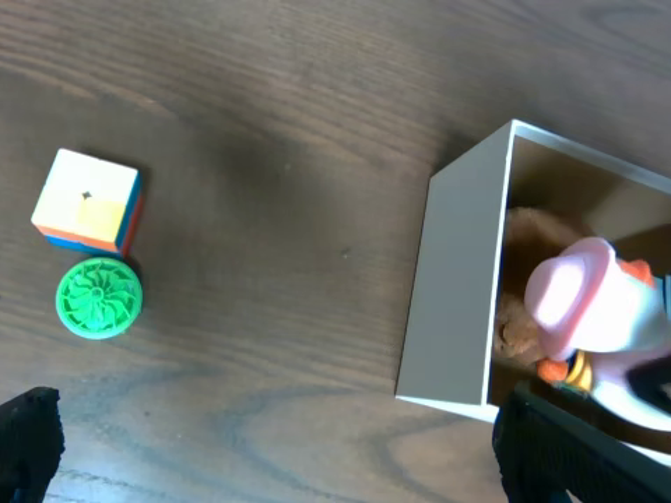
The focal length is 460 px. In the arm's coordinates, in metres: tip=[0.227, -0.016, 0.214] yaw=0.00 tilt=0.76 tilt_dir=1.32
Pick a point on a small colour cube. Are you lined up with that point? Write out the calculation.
Small colour cube: at (87, 211)
Going straight down, the gripper lands at: (191, 388)
Gap right in the image ≈ -0.072 m
Gap up in the image ≈ 0.101 m
Image right, in the arm's axes = (cos(yaw), sin(yaw)) = (cos(0.00), sin(0.00)) = (1.000, 0.000)
Image up, in the arm's axes = (-sin(yaw), cos(yaw)) = (0.000, 1.000)
Move = gap right · image right + gap up · image up = -0.072 · (1.000, 0.000) + 0.101 · (0.000, 1.000) = (-0.072, 0.101) m
Target = tip + move = (0.227, -0.016) + (-0.072, 0.101) = (0.155, 0.085) m
Length of the move = √((-0.072)² + 0.101²) = 0.124 m
Lined up (within 0.02 m)? 0.124 ≥ 0.02, so no
